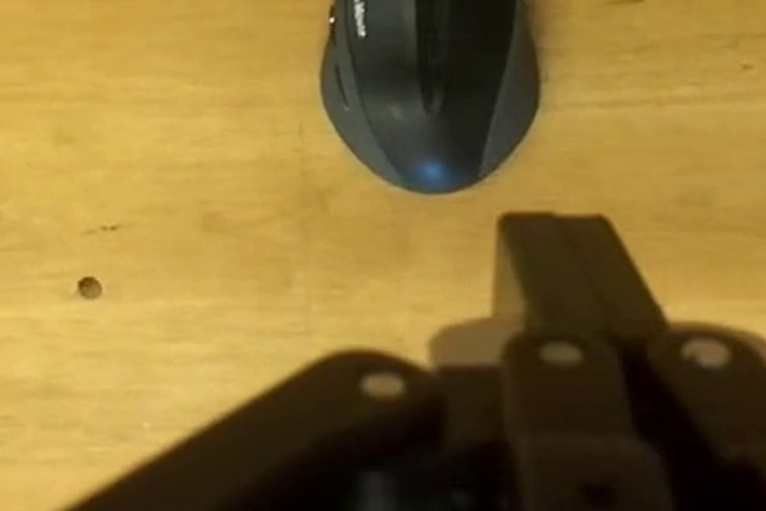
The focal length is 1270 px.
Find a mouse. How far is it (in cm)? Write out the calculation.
Location: (431, 84)
Edge pixels: (327, 42), (532, 42)
Span in pixels = 532 - 327 = 205 px
Actual span: about 6.3 cm
Depth = focal length * actual span / span in pixels = 1270 * 6.3 / 205 = 39.0 cm
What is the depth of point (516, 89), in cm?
39.9
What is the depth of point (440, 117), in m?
0.39
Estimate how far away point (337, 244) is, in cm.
45.6
